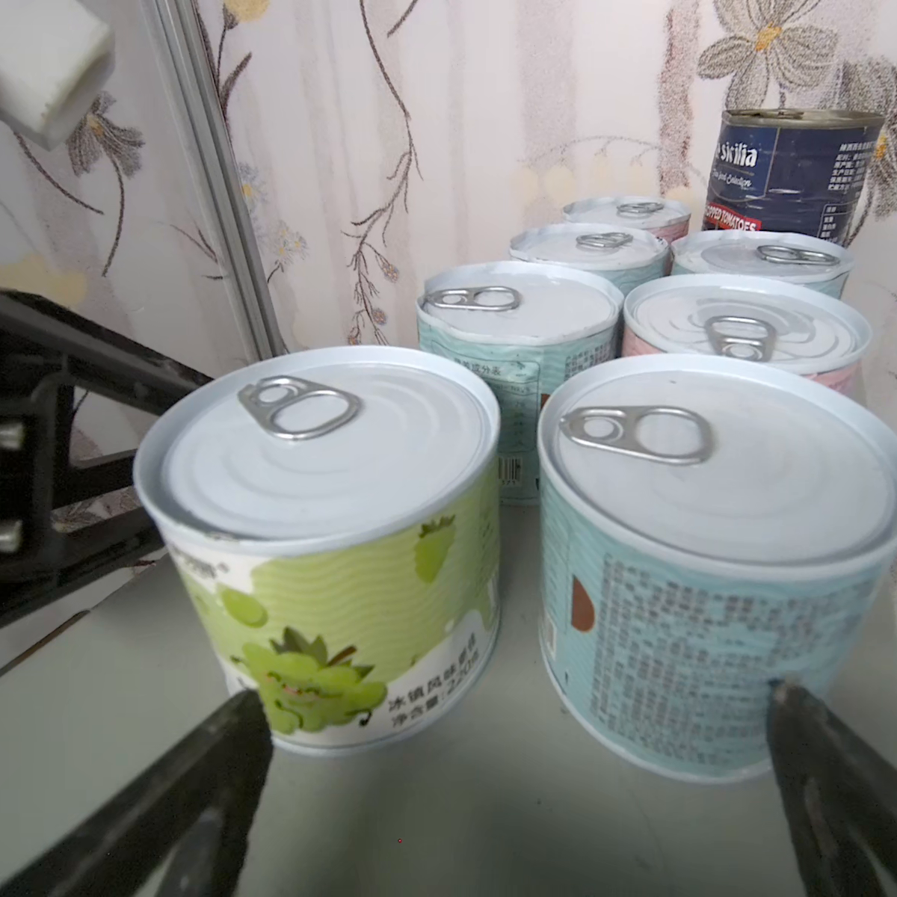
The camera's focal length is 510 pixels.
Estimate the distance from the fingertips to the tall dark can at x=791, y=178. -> roughly 251 millimeters
